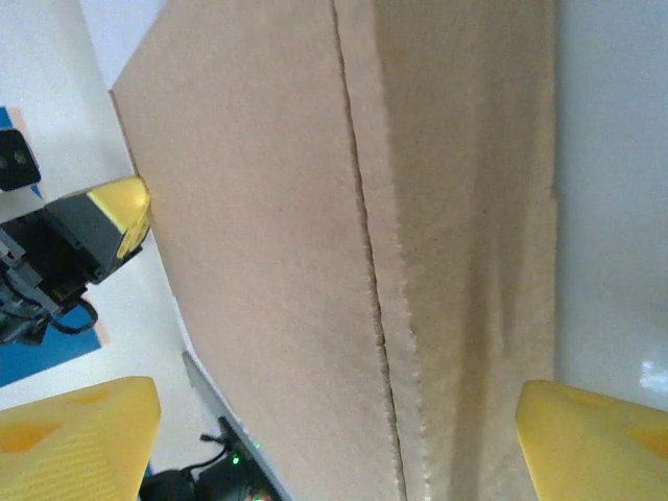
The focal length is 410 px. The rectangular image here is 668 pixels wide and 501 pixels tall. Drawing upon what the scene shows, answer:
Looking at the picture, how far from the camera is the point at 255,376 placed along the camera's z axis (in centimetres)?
19.9

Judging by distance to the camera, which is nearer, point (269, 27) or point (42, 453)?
point (42, 453)

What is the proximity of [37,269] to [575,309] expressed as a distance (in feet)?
1.015

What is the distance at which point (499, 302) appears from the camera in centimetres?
9.5

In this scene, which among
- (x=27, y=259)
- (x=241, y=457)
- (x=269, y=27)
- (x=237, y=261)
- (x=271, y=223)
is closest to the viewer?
(x=269, y=27)

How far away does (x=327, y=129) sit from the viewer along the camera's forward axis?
0.080m

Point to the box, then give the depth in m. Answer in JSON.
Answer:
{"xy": [271, 230], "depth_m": 0.121}

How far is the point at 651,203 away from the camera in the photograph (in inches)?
3.36

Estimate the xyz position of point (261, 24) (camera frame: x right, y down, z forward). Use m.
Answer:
(-0.015, -0.048, 0.087)

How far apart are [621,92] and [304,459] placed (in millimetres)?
171

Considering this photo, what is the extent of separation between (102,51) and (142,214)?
36.8 cm

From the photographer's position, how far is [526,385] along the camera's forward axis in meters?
0.091

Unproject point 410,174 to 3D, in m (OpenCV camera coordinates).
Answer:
(0.014, -0.014, 0.074)

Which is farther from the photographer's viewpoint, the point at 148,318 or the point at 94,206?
the point at 148,318

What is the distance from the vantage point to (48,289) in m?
0.280

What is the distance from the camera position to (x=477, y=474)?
0.350 ft

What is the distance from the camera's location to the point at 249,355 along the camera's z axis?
0.633ft
